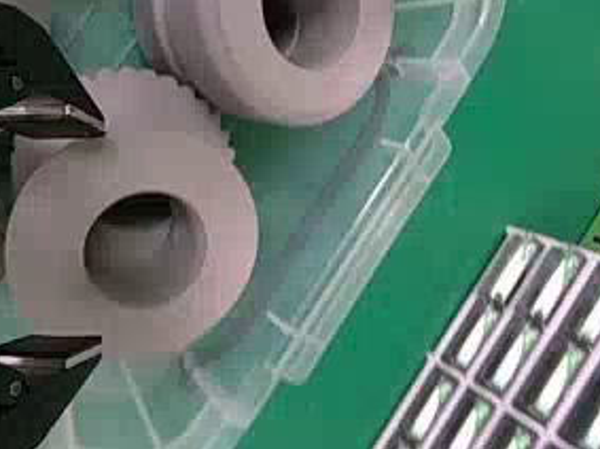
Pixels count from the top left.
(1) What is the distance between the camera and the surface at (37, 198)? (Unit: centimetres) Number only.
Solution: 16.0
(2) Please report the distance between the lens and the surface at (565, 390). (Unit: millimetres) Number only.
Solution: 380
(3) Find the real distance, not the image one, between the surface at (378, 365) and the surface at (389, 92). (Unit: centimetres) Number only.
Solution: 29.9
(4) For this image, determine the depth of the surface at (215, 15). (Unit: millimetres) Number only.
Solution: 177
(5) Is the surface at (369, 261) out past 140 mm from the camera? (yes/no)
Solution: Yes
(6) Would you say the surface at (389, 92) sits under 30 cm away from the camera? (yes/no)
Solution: Yes
